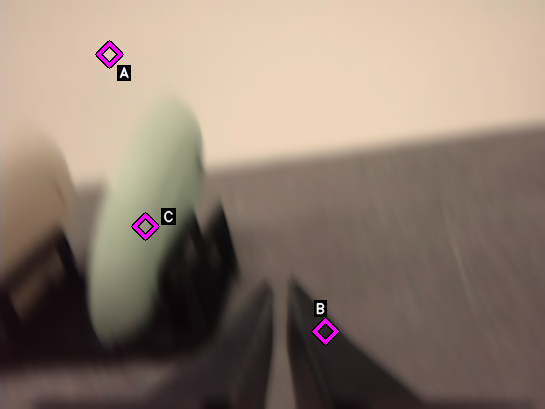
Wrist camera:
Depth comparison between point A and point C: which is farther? Point A
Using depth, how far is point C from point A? Roughly 53.7 cm
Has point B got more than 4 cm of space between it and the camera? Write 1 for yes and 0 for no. 1
